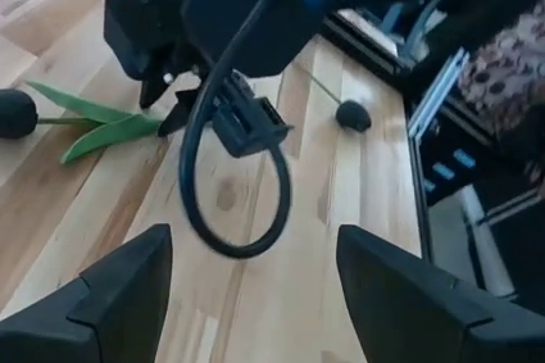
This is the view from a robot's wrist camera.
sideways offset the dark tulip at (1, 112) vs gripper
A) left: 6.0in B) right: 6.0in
A) left: 6.0in
